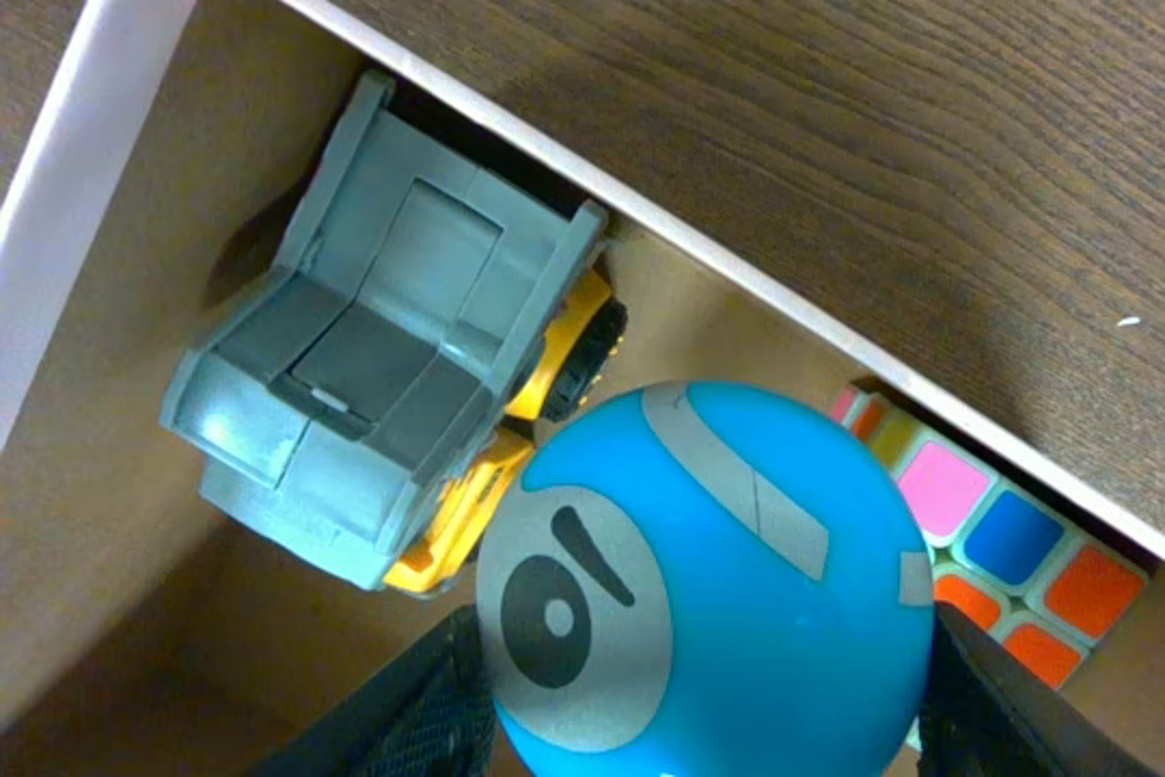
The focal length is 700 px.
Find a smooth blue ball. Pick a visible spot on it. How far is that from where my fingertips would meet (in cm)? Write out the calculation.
Where the fingertips would meet: at (682, 643), depth ≈ 9.5 cm
Smooth blue ball: at (713, 538), depth ≈ 7.4 cm
Forward = object depth - fingertip depth = 7.4 - 9.5 = -2.1 cm
Right of the fingertips ≈ 0.3 cm
Down from the fingertips ≈ -1.9 cm
Straight-line distance = √(forward² + right² + down²) = √((-2.1)² + 0.3² + (-1.9)²) = 2.8 cm
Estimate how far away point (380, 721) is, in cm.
6.3
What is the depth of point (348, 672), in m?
0.206
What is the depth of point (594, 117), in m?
0.180
